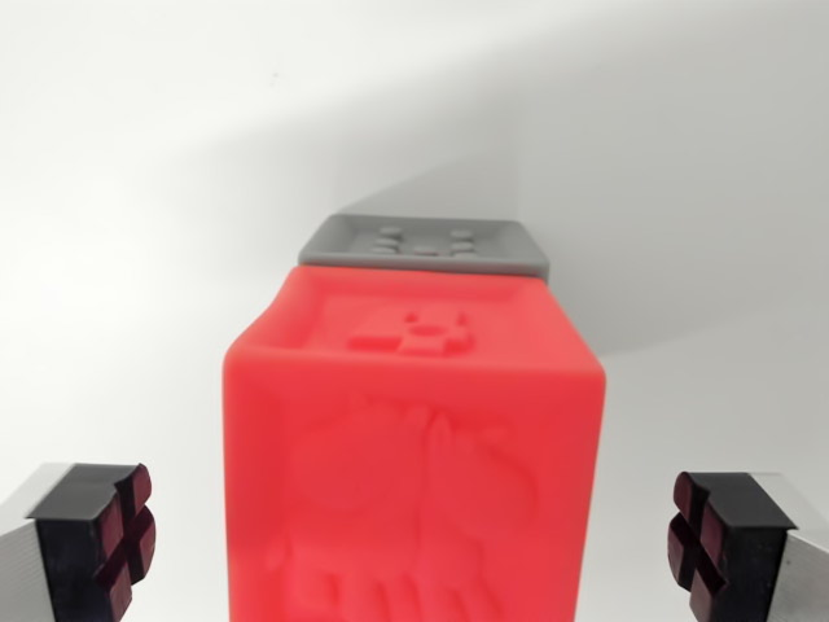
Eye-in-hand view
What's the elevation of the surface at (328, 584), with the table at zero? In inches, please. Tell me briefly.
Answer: Its height is 4.2 in.
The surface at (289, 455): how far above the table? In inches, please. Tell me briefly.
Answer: It's 4.2 in up.
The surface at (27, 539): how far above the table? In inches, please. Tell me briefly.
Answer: Its height is 4.6 in.
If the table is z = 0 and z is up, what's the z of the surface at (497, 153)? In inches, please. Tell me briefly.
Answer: Its height is 0.0 in.
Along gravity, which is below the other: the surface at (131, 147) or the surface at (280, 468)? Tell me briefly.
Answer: The surface at (131, 147) is lower.
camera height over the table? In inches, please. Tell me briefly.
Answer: It's 7.6 in up.
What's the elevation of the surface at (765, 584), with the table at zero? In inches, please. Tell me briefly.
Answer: It's 4.6 in up.
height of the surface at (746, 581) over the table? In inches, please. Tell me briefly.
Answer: Its height is 4.6 in.
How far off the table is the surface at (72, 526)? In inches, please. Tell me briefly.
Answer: Its height is 4.5 in.
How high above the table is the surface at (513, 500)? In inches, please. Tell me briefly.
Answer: Its height is 4.2 in.
